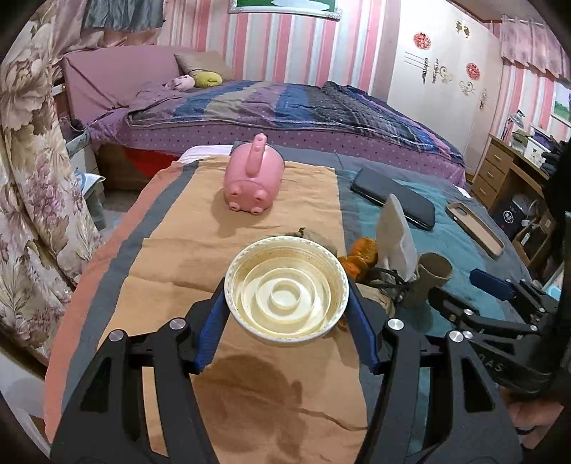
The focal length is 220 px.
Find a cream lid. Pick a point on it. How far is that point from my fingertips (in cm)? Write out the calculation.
Where the fingertips would meet: at (285, 284), depth ≈ 13.1 cm
Cream lid: at (287, 291), depth ≈ 10.7 cm
Ahead = object depth - fingertip depth = 10.7 - 13.1 = -2.4 cm
Right of the fingertips ≈ 0.1 cm
Down from the fingertips ≈ -0.3 cm
Distance = √(ahead² + right² + down²) = √((-2.4)² + 0.1² + (-0.3)²) = 2.4 cm
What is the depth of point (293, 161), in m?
0.373
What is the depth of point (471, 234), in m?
0.292
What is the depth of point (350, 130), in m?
0.789
